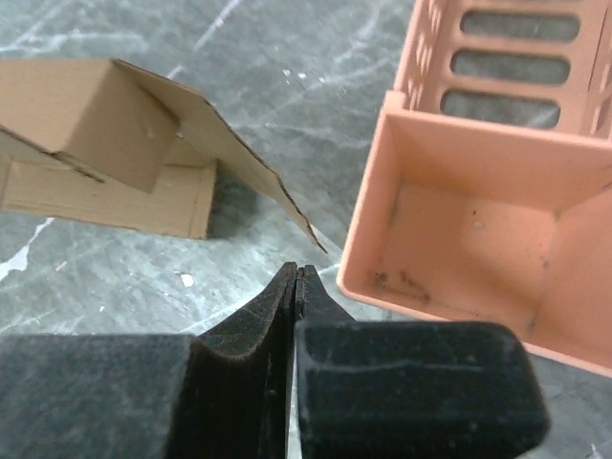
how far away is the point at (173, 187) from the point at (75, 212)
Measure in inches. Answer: 3.3 in
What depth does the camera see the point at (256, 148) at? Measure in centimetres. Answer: 23.6 cm
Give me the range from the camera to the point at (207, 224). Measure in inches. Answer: 9.3 in
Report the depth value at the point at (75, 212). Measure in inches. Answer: 10.6 in
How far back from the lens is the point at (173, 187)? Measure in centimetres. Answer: 24.8 cm
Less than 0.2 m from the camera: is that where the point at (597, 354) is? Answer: yes
